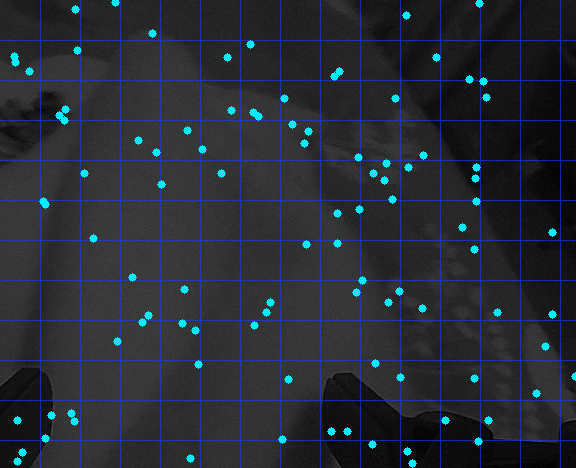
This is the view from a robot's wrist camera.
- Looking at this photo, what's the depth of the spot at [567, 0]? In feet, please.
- Around 6.0 feet
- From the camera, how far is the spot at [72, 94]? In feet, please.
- Around 1.4 feet
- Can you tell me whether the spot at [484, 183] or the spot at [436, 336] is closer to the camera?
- The spot at [436, 336]
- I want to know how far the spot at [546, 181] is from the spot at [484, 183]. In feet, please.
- Around 1.7 feet
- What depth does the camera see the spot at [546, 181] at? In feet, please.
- Around 8.0 feet
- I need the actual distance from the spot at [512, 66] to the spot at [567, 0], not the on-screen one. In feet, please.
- Around 0.9 feet
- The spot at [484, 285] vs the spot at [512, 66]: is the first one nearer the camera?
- Yes
